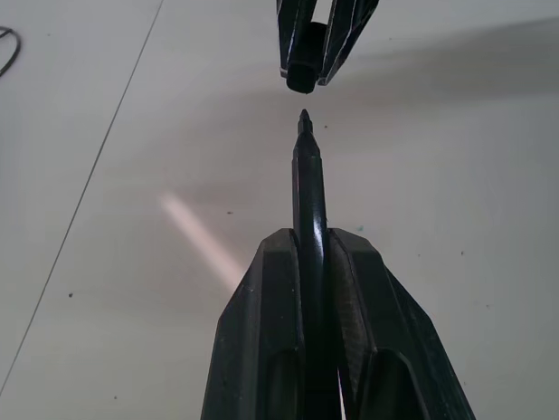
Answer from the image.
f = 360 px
Input: Please tell me the depth of point <270, 255> as seen from the camera. Give it in centimetres.
Output: The camera is 7.6 cm from point <270, 255>.
Input: Say whether point <294, 252> is located less than 4 cm from the camera that shot this. (yes/no)
Output: no
Input: What distance separates point <130, 76> from the camera (centimetres)?
Output: I'd say 34.1 cm.
Input: Seen from the camera, which is farther off, point <81, 290> or point <236, 319>?
Output: Probably point <81, 290>.
Input: What is the distance between the camera and point <3, 357> (centimetres)?
Output: It's 20.6 cm away.
Input: Next, the distance between point <3, 357> and point <270, 255>. Give it in centimetres.
Output: roughly 22.0 cm
Input: Give me the depth of point <264, 244>. Give it in centimetres.
Output: 8.3 cm.
